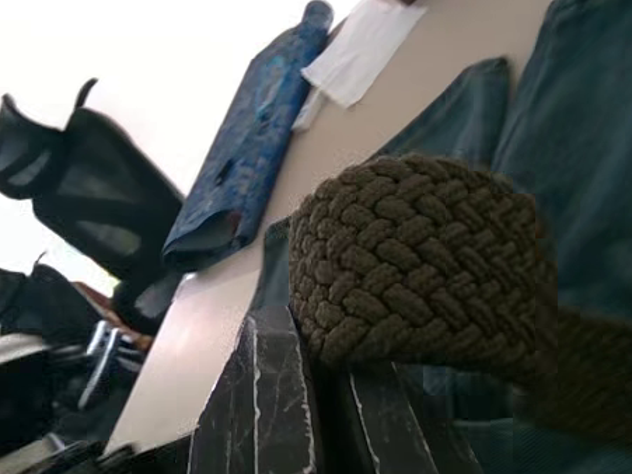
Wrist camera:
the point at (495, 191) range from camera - 3.3 inches.
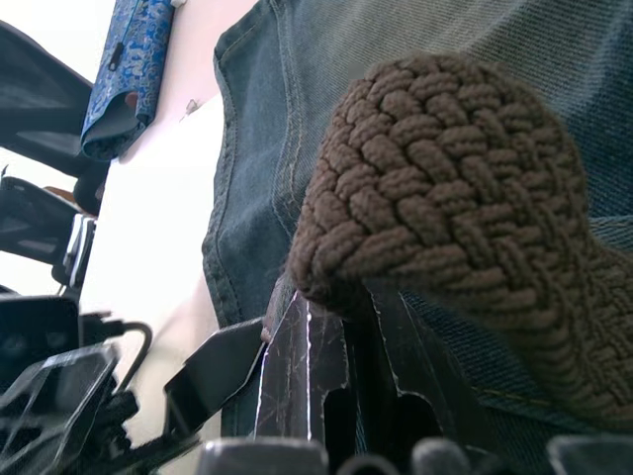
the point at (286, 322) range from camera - 2.8 inches.
